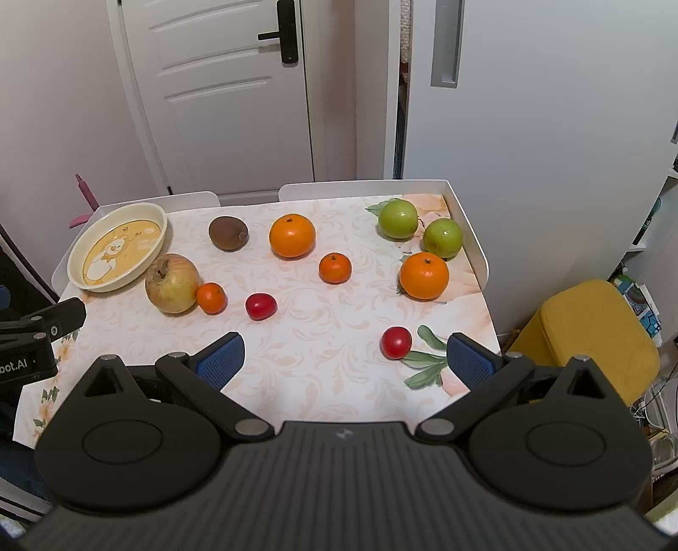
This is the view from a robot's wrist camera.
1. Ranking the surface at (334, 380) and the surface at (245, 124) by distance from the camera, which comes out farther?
surface at (245, 124)
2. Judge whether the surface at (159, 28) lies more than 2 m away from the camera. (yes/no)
No
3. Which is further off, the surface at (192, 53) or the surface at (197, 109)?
surface at (197, 109)
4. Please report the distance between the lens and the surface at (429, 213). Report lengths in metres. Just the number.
0.479
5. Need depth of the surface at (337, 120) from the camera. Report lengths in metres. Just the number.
1.249
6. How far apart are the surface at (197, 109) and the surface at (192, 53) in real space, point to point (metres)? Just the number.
0.261
